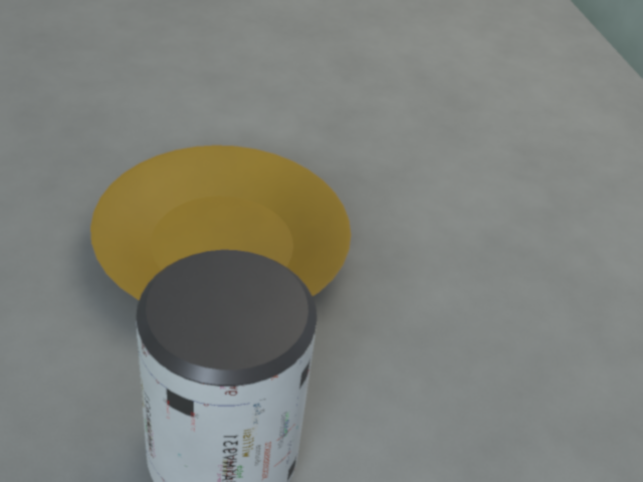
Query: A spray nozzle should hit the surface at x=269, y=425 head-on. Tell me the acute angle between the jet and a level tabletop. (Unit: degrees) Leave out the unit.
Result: 0
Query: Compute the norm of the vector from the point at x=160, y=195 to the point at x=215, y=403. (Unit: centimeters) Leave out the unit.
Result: 24.1
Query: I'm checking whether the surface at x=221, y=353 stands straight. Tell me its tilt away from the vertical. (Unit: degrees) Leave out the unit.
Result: 90
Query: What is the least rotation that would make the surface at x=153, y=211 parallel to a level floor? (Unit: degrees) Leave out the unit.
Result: 27
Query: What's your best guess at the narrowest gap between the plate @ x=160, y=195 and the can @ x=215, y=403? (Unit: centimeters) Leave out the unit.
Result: 3.4
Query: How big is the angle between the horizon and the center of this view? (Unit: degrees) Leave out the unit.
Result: 43
